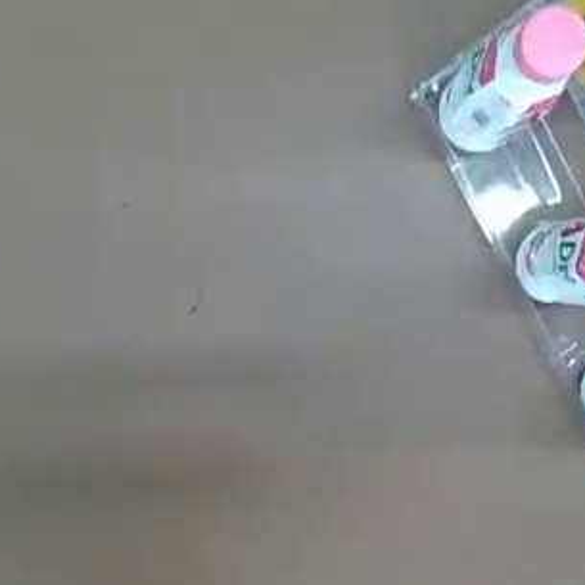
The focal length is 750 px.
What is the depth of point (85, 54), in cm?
59.9
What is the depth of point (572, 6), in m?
0.465
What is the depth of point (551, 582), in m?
0.664
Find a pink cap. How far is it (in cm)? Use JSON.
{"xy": [551, 46], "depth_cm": 41.5}
